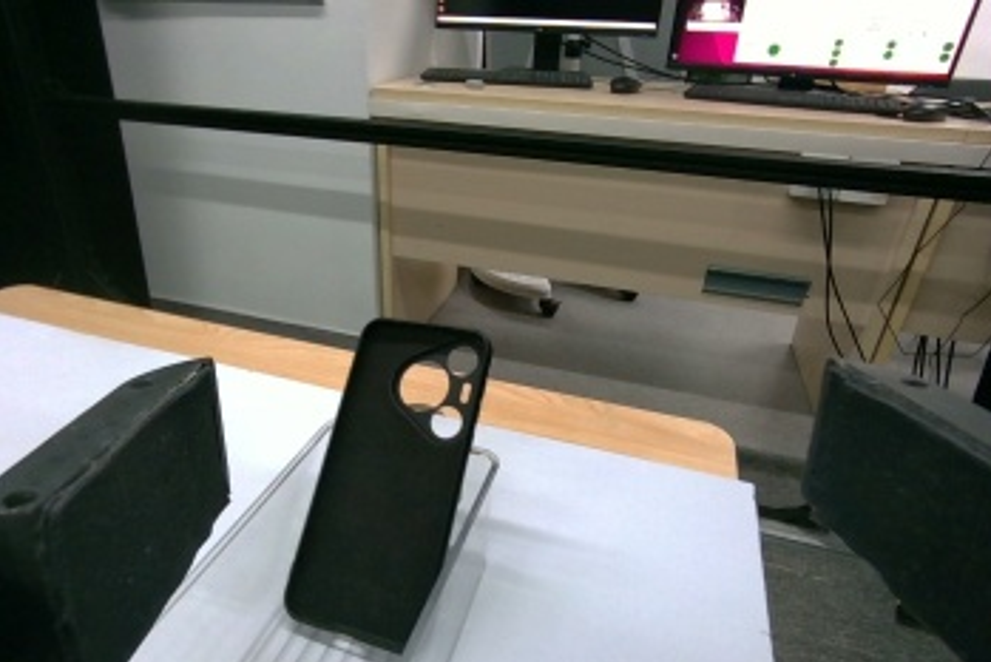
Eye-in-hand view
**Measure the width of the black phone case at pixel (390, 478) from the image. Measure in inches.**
Around 3.0 inches.

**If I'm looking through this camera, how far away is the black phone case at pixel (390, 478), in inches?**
Around 12.8 inches.

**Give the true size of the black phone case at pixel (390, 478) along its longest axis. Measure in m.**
Around 0.164 meters.

